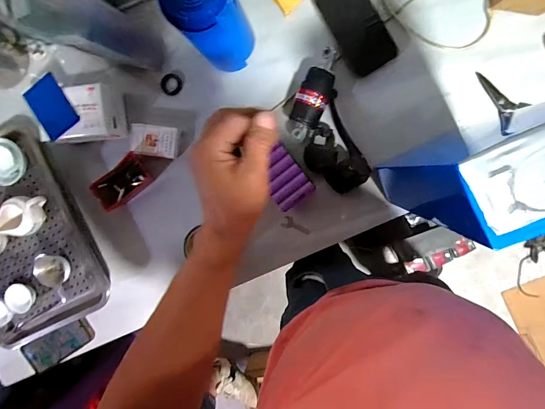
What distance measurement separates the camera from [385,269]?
1327 mm

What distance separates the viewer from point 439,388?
24.6 cm

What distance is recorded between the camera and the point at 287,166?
536mm

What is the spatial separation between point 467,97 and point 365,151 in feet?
0.61

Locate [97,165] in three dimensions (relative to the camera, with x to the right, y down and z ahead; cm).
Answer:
(-34.5, -7.8, 64.8)

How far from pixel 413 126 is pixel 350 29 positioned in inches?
7.57

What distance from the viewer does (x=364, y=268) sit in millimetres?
1352

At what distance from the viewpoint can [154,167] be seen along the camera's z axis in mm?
624

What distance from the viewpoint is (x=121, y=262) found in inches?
26.85

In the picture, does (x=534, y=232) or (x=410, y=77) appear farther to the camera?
(x=410, y=77)

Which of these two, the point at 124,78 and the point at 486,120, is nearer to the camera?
the point at 486,120

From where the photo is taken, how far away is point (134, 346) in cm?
33.4

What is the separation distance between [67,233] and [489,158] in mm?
710

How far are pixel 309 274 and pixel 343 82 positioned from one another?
0.34m

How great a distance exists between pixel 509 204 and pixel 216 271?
25.1cm

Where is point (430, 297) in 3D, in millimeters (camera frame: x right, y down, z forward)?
(172, 101, 359)

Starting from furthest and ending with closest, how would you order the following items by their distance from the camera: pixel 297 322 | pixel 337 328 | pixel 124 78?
pixel 124 78
pixel 297 322
pixel 337 328

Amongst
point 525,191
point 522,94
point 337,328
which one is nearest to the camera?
point 525,191

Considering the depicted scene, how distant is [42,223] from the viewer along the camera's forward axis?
633 millimetres

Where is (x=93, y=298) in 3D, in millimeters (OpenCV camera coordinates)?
(-366, 191, 671)

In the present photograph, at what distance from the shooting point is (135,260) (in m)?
0.70

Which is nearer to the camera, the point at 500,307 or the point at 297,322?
the point at 297,322

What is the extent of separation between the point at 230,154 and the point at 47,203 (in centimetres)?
50.9
